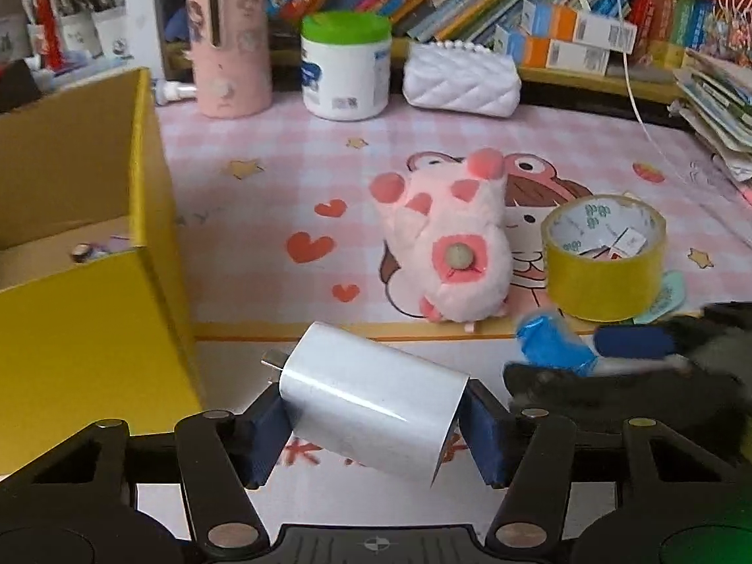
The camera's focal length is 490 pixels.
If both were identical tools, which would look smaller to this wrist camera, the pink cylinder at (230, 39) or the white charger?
The pink cylinder
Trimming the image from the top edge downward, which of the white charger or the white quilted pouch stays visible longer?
The white charger
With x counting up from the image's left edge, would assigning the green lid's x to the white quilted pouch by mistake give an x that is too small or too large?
Too small
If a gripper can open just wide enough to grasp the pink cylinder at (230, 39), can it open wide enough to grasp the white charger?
Yes
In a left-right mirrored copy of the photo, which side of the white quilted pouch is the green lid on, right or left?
Right
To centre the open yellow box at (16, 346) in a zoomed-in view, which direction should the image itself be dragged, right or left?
Right
